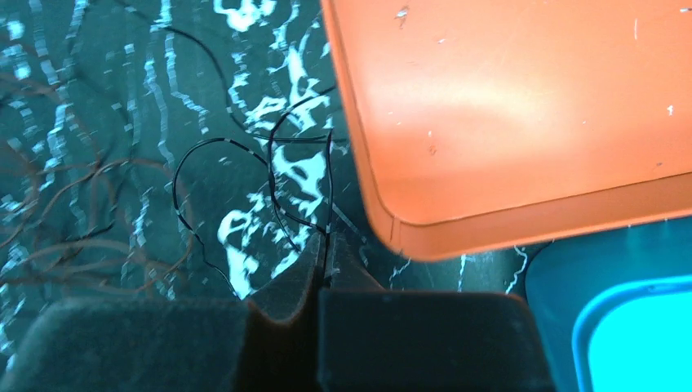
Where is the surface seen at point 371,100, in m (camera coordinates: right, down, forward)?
(0.012, -0.047, 0.167)

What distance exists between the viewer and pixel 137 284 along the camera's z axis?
0.21 metres

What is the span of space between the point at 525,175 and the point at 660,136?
0.06m

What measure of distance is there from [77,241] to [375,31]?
8.22 inches

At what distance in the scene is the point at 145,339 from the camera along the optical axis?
31mm

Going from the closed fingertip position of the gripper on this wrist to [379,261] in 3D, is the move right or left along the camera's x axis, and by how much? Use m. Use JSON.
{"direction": "right", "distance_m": 0.025}

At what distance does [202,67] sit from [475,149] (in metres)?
0.14

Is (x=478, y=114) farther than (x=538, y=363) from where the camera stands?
Yes

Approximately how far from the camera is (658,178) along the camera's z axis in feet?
0.51

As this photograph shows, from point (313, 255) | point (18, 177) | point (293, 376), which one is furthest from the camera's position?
point (18, 177)

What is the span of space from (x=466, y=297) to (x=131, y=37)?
21.7 centimetres

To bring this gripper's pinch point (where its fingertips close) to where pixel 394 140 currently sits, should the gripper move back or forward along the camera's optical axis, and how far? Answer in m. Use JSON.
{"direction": "forward", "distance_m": 0.020}

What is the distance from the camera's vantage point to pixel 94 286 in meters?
0.21

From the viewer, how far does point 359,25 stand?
163 mm

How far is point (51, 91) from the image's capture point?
19.7 centimetres

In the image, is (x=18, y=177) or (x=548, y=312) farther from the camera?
(x=18, y=177)

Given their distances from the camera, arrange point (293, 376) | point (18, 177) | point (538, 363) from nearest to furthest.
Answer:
point (538, 363) < point (293, 376) < point (18, 177)

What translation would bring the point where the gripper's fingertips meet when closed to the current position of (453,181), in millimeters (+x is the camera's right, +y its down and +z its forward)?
(59, -26, 19)

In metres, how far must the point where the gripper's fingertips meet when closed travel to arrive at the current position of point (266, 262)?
0.06

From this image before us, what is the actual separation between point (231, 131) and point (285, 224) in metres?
0.06

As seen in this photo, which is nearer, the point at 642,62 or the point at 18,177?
the point at 642,62

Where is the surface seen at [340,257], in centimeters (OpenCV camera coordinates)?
(-0.2, 1.8, 11.1)

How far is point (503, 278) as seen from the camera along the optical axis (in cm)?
17.6

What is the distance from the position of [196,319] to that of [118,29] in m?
0.21

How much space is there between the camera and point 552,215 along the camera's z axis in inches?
5.85

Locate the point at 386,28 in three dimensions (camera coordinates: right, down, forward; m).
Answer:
(0.018, -0.078, 0.161)

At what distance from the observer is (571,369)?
0.13 meters
